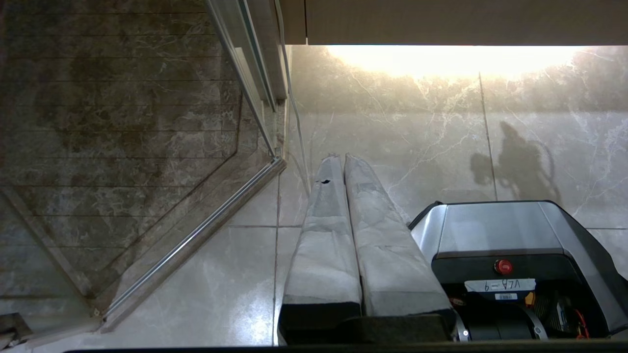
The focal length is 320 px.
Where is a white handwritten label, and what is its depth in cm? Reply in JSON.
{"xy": [504, 285], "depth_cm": 52.0}
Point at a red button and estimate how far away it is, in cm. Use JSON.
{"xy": [502, 264], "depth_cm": 52.3}
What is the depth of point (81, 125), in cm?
81.8
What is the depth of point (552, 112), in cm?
81.3
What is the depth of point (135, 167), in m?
0.791
